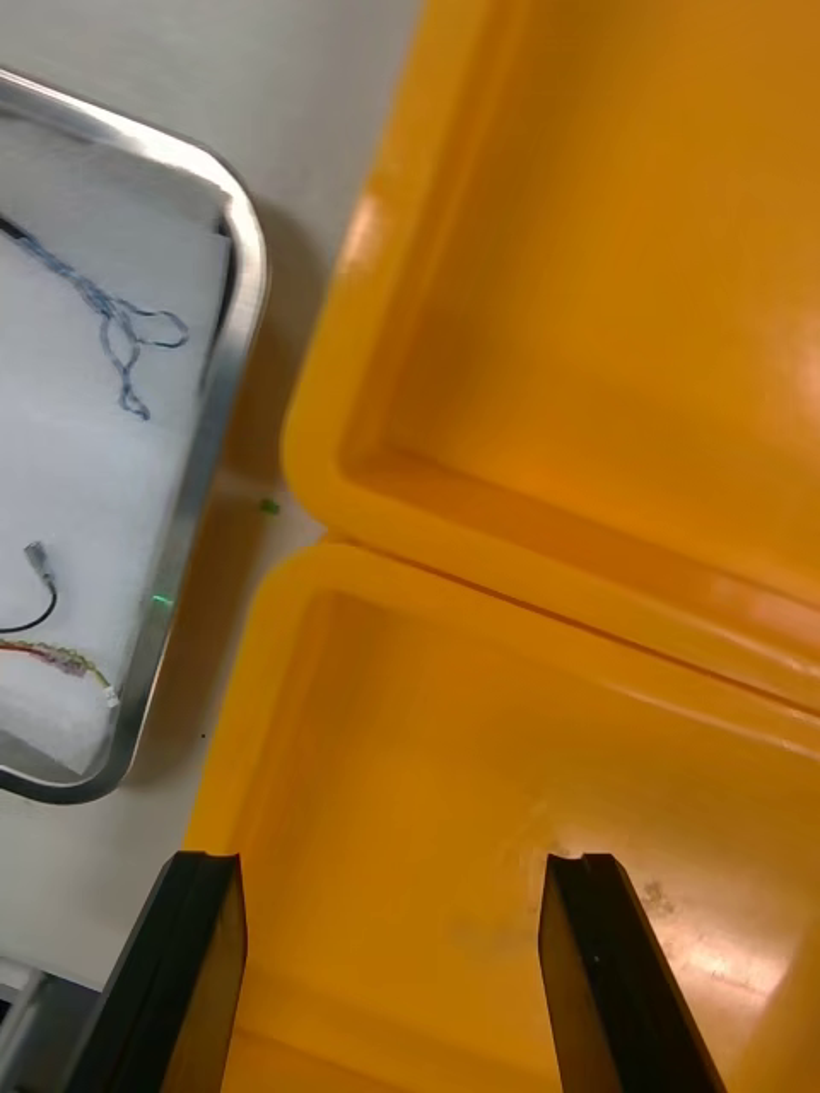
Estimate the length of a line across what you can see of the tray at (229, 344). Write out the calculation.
Real span ≈ 22.9 cm
Edge pixels: (134, 120), (134, 759)
Apparent span = 759 - 120 = 639 px
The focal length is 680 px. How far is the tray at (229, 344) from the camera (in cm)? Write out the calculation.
Distance = focal length * real span / apparent span = 680 * 22.9 / 639 = 24.4 cm
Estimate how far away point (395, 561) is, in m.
0.200
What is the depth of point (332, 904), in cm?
31.3
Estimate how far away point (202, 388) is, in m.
0.248
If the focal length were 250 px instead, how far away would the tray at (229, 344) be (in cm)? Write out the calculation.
Distance = focal length * real span / apparent span = 250 * 22.9 / 639 = 9.0 cm
